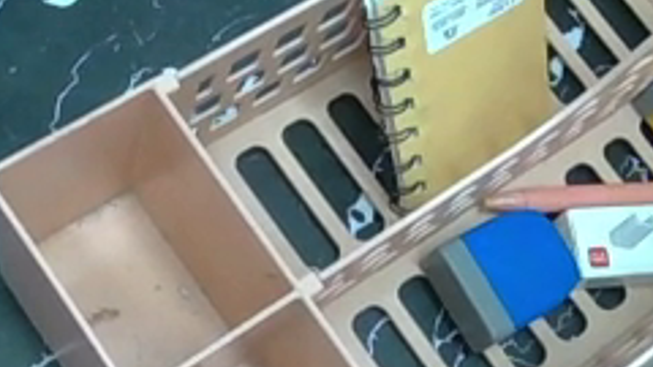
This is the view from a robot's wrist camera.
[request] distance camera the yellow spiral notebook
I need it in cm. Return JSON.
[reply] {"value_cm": 38.8}
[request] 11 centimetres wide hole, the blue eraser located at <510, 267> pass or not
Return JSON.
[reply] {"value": true}
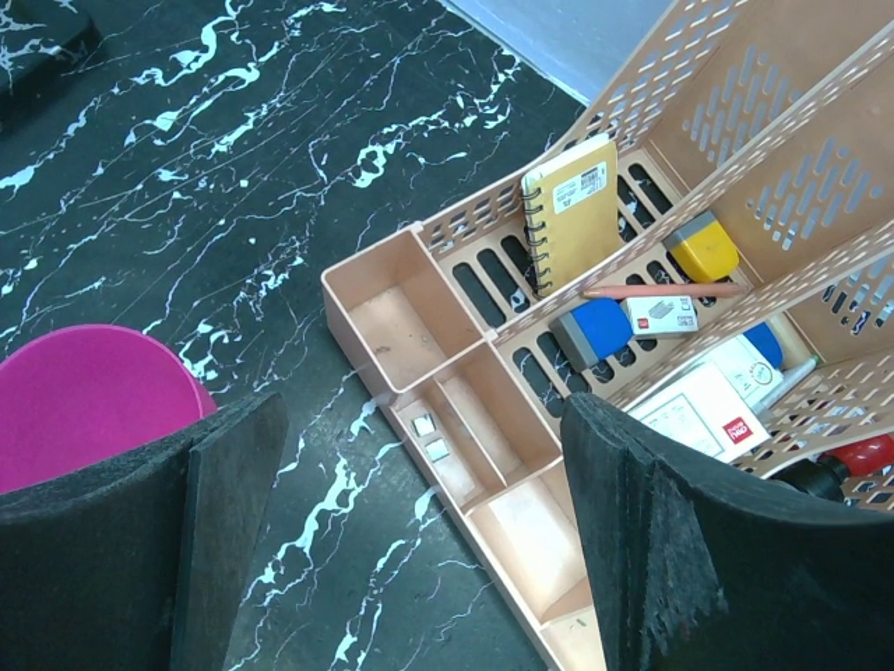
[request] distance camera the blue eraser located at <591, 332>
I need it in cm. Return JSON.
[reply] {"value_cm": 40.1}
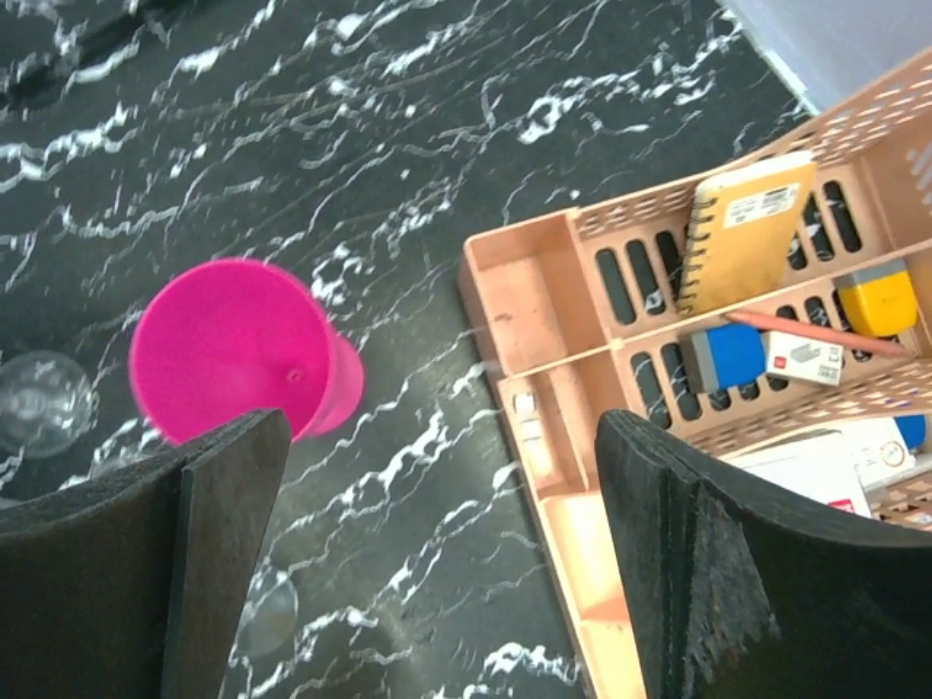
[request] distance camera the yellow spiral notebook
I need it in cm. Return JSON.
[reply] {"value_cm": 35.3}
